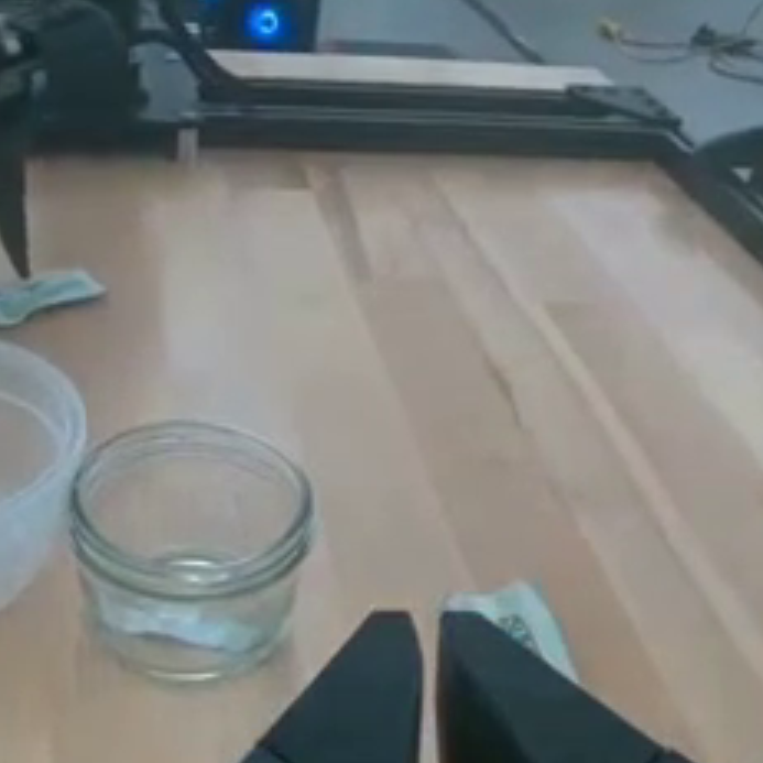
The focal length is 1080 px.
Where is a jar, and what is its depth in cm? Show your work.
Location: (196, 510)
Opposite edges: (191, 424), (191, 678)
Size in the image = 678 - 424 = 254 px
Real size ≈ 7.8 cm
Distance from the camera = focal length × real size / size in the image = 1080 × 7.8 / 254 = 33.2 cm
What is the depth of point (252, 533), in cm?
34.0
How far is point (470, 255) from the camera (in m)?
0.568
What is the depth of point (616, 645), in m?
0.351
